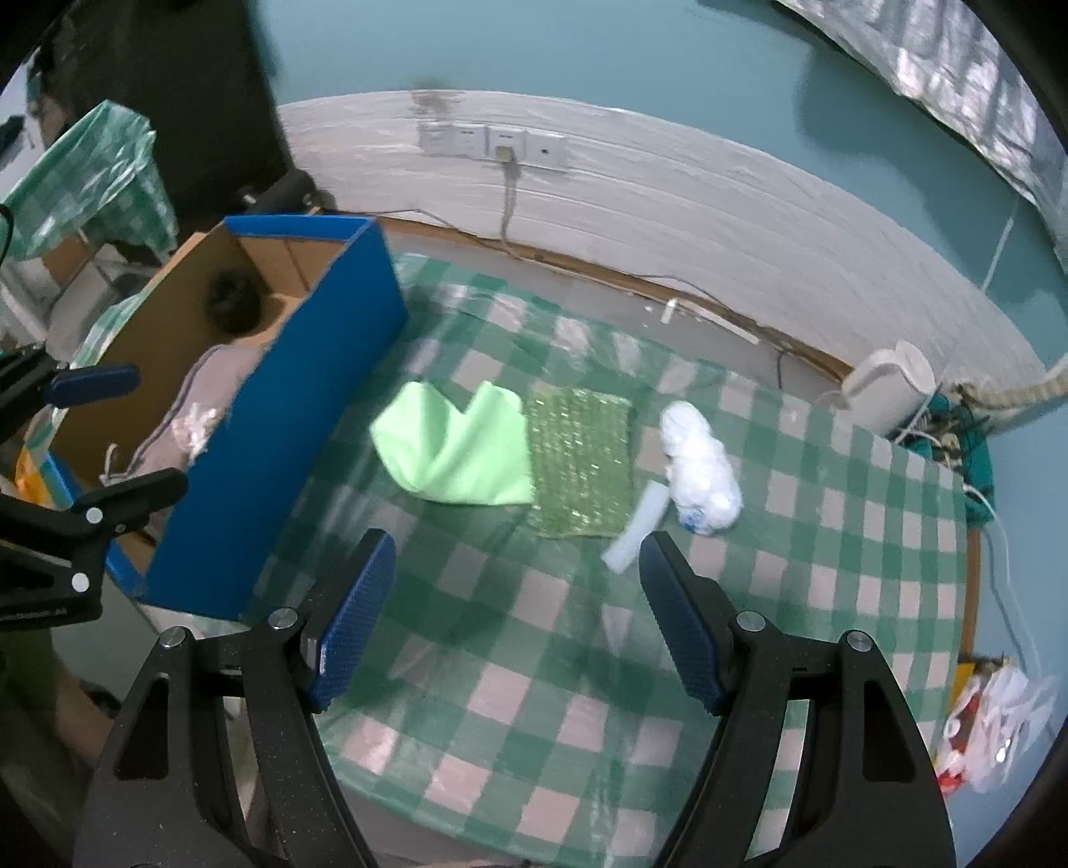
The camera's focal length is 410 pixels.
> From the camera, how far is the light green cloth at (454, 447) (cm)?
27.4 cm from the camera.
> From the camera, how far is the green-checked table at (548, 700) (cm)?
22.1 cm from the camera.
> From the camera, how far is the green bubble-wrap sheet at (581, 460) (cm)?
28.2 cm from the camera.
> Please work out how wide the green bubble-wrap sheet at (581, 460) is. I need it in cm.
Around 7.4 cm across.
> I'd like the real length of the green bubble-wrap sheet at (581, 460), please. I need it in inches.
Looks like 4.2 in.
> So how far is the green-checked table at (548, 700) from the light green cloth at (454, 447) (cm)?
18.0 cm
